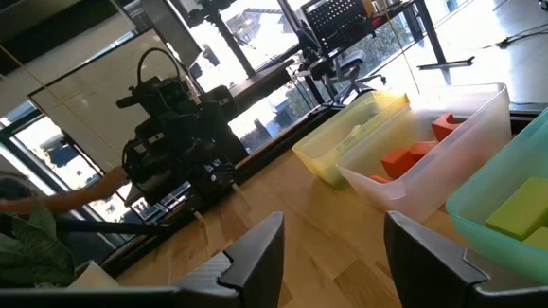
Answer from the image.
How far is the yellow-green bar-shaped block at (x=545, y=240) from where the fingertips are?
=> 7.3 in.
